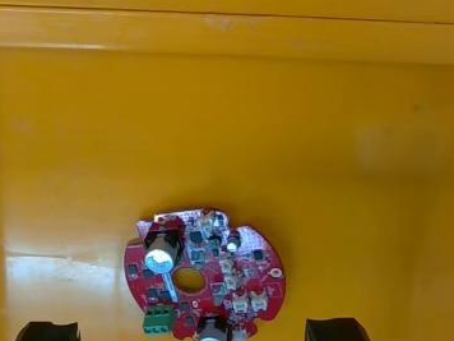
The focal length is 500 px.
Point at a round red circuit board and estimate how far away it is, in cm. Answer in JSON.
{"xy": [204, 282], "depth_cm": 28.4}
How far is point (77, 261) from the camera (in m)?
0.29
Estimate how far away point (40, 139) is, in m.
0.27
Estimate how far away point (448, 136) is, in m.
0.26
